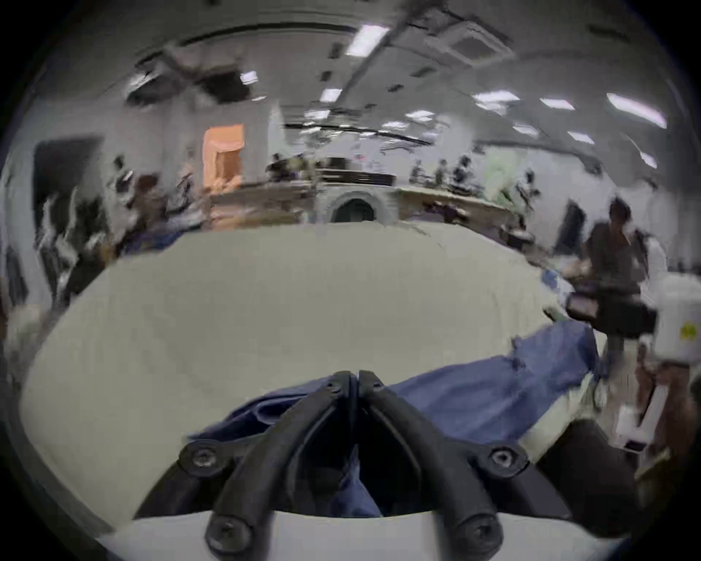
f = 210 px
quick q: the surface at (432, 259) under 30 cm from the cam?
(A) Yes
(B) No
Answer:
(B) No
Would the surface at (218, 369) be more than 12 cm from the camera in this shot?
(A) No
(B) Yes
Answer:
(B) Yes
Estimate the distance between the camera and the surface at (288, 258).
(A) 17 cm
(B) 33 cm
(C) 63 cm
Answer:
(C) 63 cm
Are the camera and the surface at (518, 278) more than 130 cm apart?
(A) No
(B) Yes
Answer:
(A) No
Report the depth value at the surface at (217, 275).
(A) 24 cm
(B) 106 cm
(C) 224 cm
(D) 50 cm
Answer:
(D) 50 cm
Estimate depth: the surface at (215, 325).
(A) 57 cm
(B) 98 cm
(C) 34 cm
Answer:
(C) 34 cm
Find the depth of the surface at (304, 345).
(A) 12 cm
(B) 32 cm
(C) 7 cm
(D) 20 cm
Answer:
(B) 32 cm
